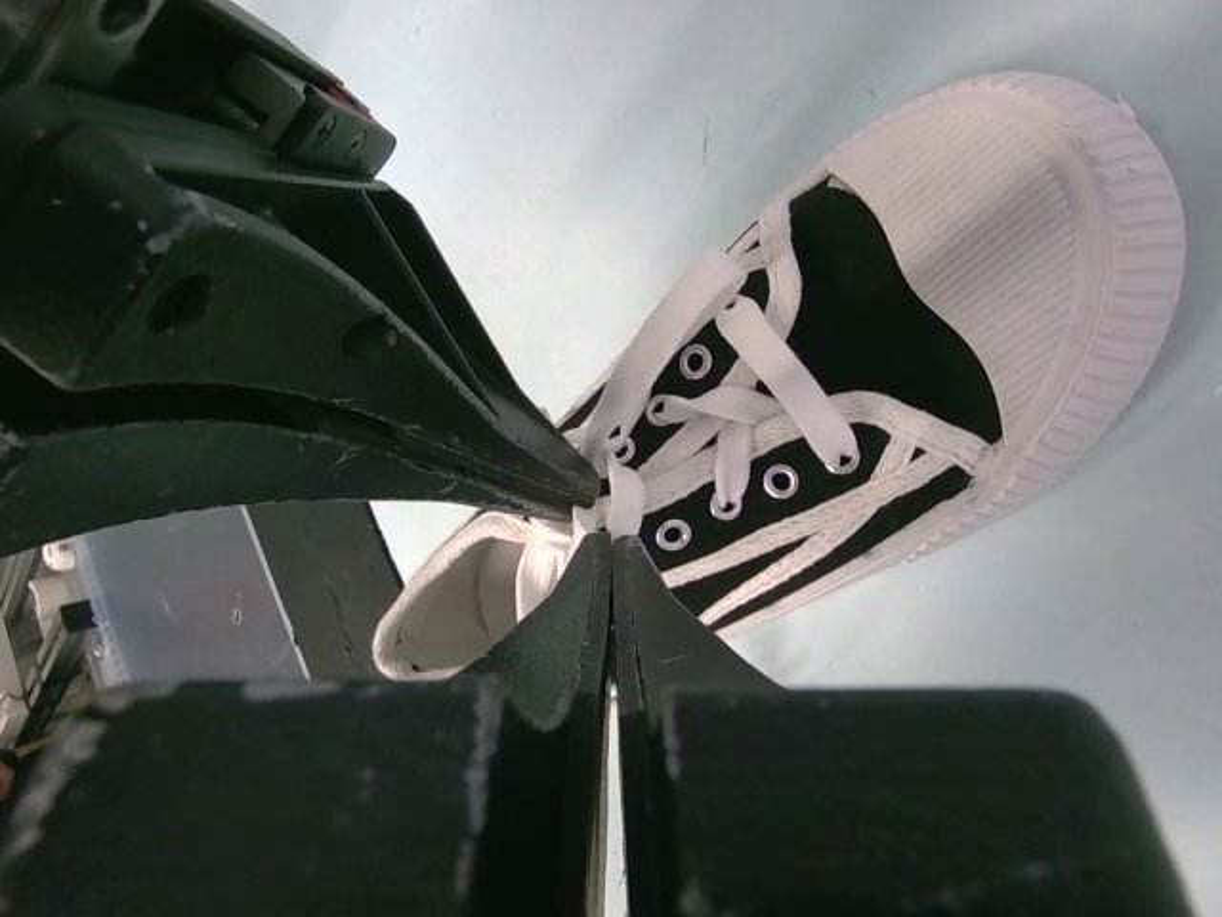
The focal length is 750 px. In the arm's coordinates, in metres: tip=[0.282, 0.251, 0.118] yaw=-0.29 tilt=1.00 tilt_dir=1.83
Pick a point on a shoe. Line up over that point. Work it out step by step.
Shoe: pixel (940, 316)
Going straight down, the gripper lands at: (731, 518)
Gap right in the picture ≈ 0.043 m
Gap up in the picture ≈ 0.047 m
Picture right, in the arm's axes = (cos(yaw), sin(yaw)) = (cos(-0.29), sin(-0.29)) = (0.958, -0.286)
Picture up, in the arm's axes = (-sin(yaw), cos(yaw)) = (0.286, 0.958)
Move = gap right × picture right + gap up × picture up = 0.043 × (0.958, -0.286) + 0.047 × (0.286, 0.958) = (0.055, 0.033) m
New position = tip + move = (0.282, 0.251) + (0.055, 0.033) = (0.337, 0.284) m
Length of the move = √(0.055² + 0.033²) = 0.064 m
Already lined up (within 0.02 m)? 0.064 ≥ 0.02, so no
